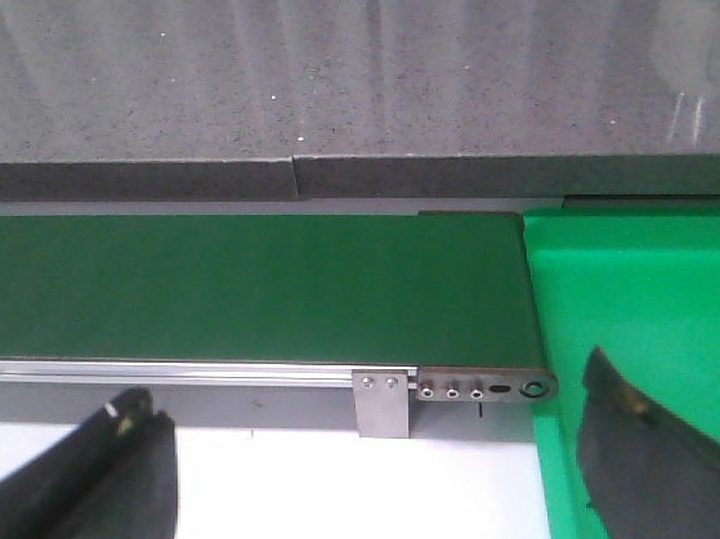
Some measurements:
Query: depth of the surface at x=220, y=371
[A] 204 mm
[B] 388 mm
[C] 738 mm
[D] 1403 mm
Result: B
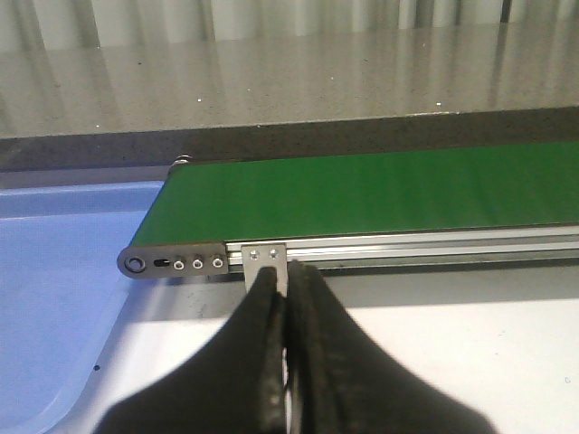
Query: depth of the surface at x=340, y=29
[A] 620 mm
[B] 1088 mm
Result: B
